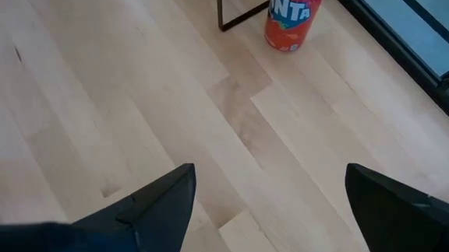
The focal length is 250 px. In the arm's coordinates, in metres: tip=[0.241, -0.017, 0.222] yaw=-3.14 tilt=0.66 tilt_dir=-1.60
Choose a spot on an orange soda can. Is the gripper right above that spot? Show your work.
Orange soda can: pixel (293, 10)
Going straight down, the gripper lands at: (252, 202)
Gap right in the image ~ 0.048 m
Gap up in the image ~ 0.228 m
Image right, in the arm's axes = (cos(yaw), sin(yaw)) = (cos(-3.14), sin(-3.14)) = (-1.000, -0.002)
Image up, in the arm's axes = (-sin(yaw), cos(yaw)) = (0.002, -1.000)
Move = gap right * image right + gap up * image up = 0.048 * (-1.000, -0.002) + 0.228 * (0.002, -1.000) = (-0.048, -0.228) m
Target = tip + move = (0.241, -0.017) + (-0.048, -0.228) = (0.193, -0.245) m
Length of the move = sqrt((-0.048)**2 + (-0.228)**2) = 0.233 m
Lined up (within 0.02 m)? 0.233 >= 0.02, so no
